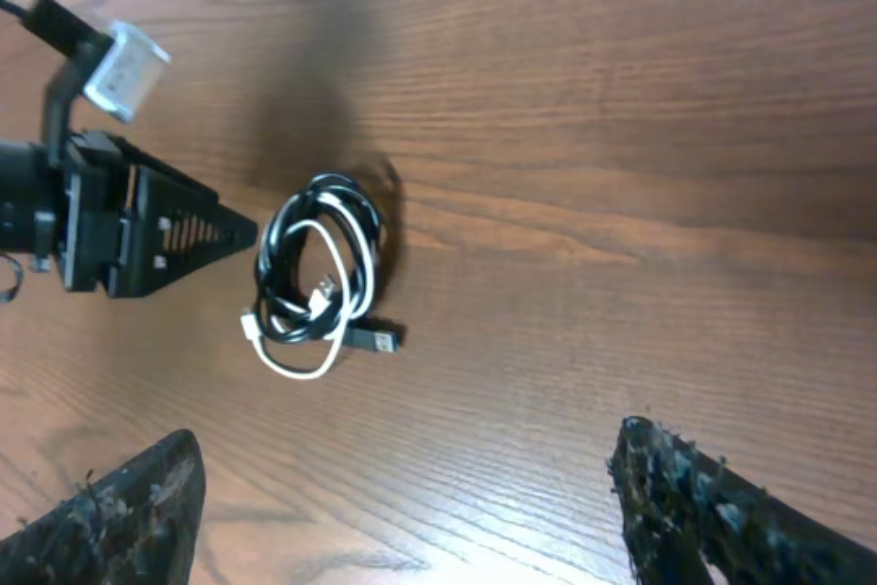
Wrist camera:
Is the coil at (311, 283) right of the gripper or left of it? Format: JSON
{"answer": "left"}

Which side of the fingers is the black plug at (387, 338) on, and how far over? Report lengths in mm. A rough figure will do. Format: JSON Positive means right.
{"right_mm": -6}

What advance is still needed to bring the fingertips level with the coil at (311, 283)? Report lengths in mm. A rough figure will do. Format: JSON
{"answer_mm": 265}

